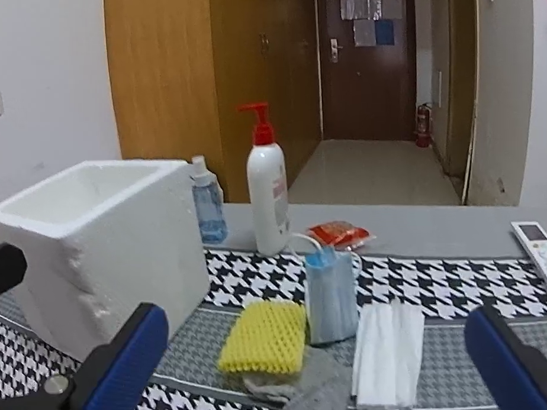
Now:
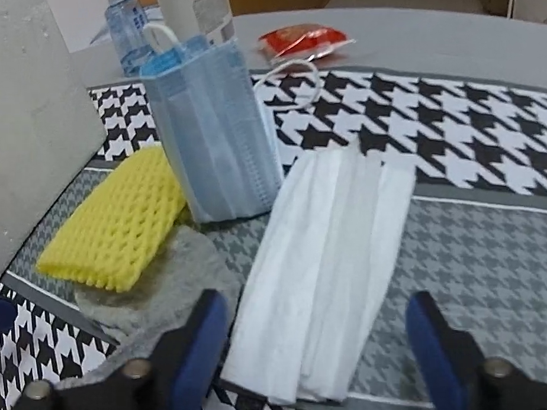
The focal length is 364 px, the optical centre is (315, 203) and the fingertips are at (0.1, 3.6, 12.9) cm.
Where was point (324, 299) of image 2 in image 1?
[399, 370]
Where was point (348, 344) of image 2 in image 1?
[411, 388]
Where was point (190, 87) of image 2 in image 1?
[332, 273]
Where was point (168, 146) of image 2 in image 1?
[314, 302]
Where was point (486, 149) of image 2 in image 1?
[458, 299]
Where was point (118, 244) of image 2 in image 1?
[285, 349]
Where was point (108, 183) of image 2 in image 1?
[247, 319]
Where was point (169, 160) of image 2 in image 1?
[311, 309]
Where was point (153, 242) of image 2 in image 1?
[301, 350]
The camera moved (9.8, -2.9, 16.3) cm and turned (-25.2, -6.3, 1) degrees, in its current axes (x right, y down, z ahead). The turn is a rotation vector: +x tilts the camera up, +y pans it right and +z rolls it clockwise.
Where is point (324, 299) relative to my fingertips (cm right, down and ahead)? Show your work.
Same point in image 1: (399, 370)
Lens distortion: too large to triangulate
Depth by eye ≈ 13.0 cm
Right of the camera = (x − centre x) × depth / focal length = (324 − 315) × 13.0 / 364 = 0.3 cm
Down from the camera = (y − centre y) × depth / focal length = (299 − 203) × 13.0 / 364 = 3.4 cm
Offset = (right, down, depth) − fingertips = (0.3, 3.4, 13.0) − (0.1, 3.6, 12.9) = (0.2, -0.2, 0.1) cm
Would closing now pinch that exact spot? yes
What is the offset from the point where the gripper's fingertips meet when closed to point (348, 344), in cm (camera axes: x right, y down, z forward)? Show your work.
Same point in image 1: (411, 388)
Lens distortion: too large to triangulate
Depth by eye ≈ 12.5 cm
Right of the camera ≈ 1.2 cm
Down from the camera ≈ 5.2 cm
Offset = (right, down, depth) − fingertips = (1.2, 5.2, 12.5) − (0.1, 3.6, 12.9) = (1.1, 1.6, -0.4) cm
Would closing now pinch that exact spot? maybe
